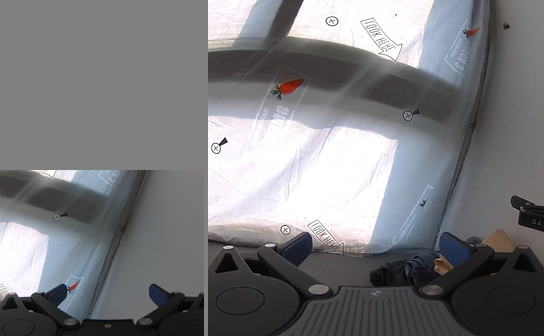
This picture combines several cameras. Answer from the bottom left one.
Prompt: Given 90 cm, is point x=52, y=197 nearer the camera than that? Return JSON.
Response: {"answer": true}

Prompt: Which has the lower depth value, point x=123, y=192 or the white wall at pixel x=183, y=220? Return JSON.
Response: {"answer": "white wall at pixel x=183, y=220"}

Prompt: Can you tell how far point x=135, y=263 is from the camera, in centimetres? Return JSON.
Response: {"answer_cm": 36.0}

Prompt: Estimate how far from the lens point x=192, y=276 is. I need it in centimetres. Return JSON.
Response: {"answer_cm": 17.7}

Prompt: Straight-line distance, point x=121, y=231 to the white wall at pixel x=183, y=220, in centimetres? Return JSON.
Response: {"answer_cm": 27.0}

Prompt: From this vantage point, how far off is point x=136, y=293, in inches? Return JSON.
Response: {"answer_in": 12.4}

